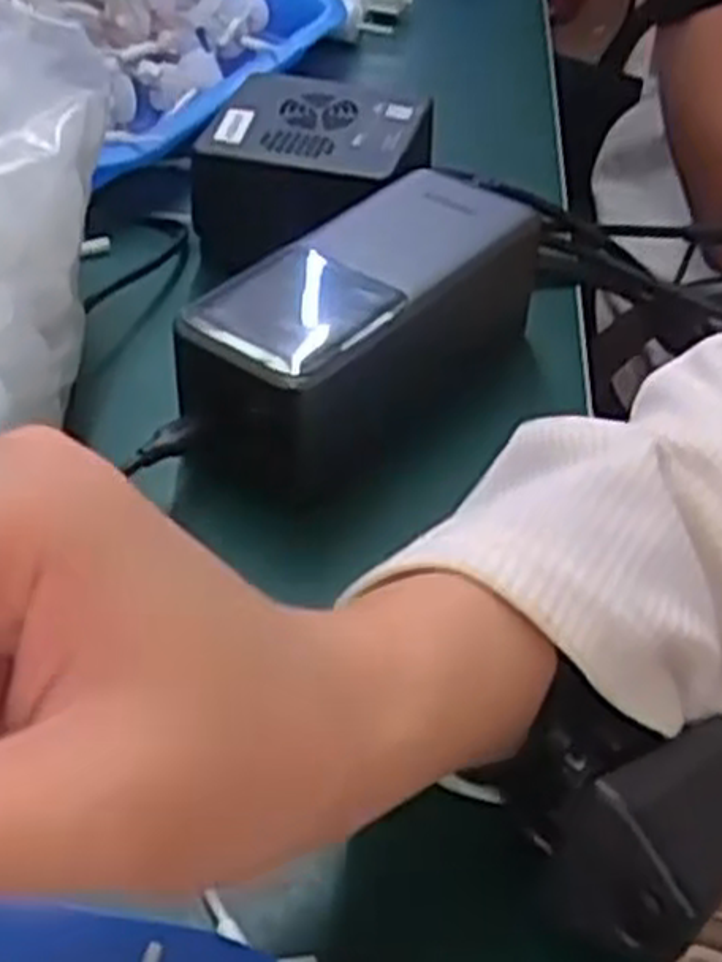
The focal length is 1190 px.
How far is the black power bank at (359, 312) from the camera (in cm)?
38.2
